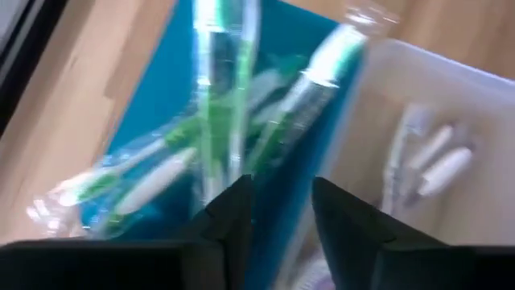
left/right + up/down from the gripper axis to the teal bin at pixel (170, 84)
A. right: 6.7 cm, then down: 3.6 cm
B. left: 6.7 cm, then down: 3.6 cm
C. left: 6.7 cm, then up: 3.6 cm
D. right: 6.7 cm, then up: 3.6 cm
C. left: 6.7 cm, then up: 3.6 cm
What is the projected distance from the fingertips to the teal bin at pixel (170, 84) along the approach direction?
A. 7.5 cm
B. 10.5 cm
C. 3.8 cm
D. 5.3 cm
A. 7.5 cm
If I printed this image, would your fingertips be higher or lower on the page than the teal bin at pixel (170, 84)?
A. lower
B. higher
A. lower
